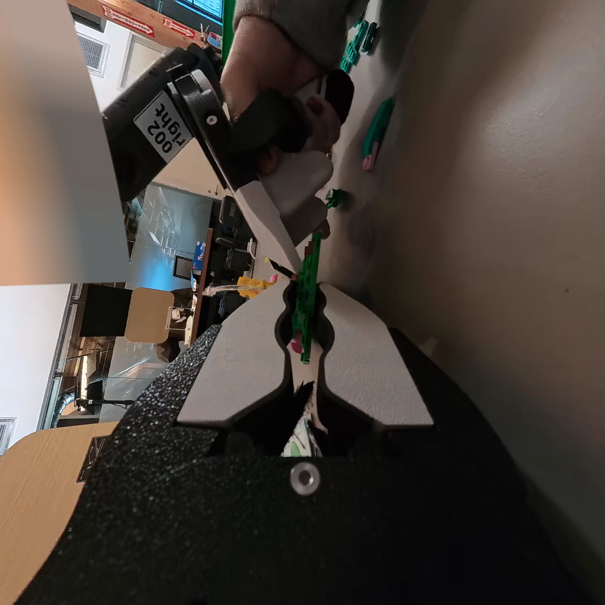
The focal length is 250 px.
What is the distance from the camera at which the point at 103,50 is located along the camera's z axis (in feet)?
11.768

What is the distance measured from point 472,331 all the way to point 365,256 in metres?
0.085

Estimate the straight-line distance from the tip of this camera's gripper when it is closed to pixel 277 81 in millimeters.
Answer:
133

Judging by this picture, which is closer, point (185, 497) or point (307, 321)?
point (185, 497)

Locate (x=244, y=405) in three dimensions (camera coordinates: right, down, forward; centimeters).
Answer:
(-1.5, 2.7, 6.7)

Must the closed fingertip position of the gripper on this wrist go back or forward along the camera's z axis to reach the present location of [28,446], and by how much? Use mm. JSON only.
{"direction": "forward", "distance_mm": 301}

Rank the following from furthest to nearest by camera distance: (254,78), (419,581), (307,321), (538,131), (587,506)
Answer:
1. (254,78)
2. (307,321)
3. (538,131)
4. (587,506)
5. (419,581)

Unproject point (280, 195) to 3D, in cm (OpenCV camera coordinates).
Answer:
(-1.2, -6.1, 14.5)

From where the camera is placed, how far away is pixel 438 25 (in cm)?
13.2

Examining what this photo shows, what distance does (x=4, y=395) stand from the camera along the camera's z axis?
2907mm

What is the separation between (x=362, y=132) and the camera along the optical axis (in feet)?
0.630

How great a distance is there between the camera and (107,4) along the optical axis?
249.2cm

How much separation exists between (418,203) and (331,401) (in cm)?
10.7

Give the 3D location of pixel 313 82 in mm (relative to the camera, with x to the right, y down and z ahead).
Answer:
(8, -150, 173)

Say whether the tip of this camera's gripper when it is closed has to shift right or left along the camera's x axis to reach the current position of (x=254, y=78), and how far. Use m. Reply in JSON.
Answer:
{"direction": "left", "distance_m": 0.029}

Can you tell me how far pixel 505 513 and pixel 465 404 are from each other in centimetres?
2.4

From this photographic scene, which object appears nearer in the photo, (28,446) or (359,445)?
(359,445)

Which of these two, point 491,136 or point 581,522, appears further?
point 491,136

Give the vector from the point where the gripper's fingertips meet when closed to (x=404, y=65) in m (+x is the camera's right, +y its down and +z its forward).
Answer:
(0.062, -0.135, 0.010)

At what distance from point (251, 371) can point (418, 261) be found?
0.092m

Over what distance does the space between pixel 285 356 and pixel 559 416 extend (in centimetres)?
7.5

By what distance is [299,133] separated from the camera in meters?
0.142

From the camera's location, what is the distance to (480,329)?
0.292 ft

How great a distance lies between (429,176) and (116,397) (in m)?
4.432

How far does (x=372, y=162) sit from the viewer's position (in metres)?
0.167

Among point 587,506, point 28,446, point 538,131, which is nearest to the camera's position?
point 587,506

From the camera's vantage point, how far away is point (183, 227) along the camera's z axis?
12.753ft
